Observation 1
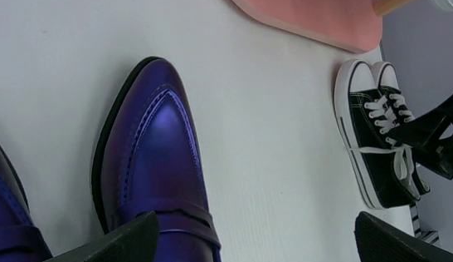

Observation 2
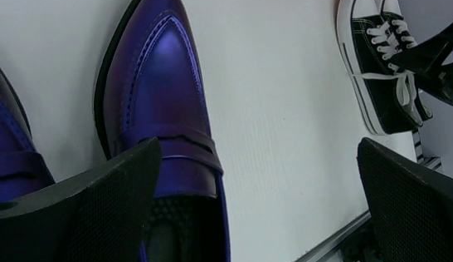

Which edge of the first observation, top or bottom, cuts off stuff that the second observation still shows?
Bottom.

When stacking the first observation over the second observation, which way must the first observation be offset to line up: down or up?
Up.

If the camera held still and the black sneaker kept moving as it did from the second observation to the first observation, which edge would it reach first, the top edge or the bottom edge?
The bottom edge.

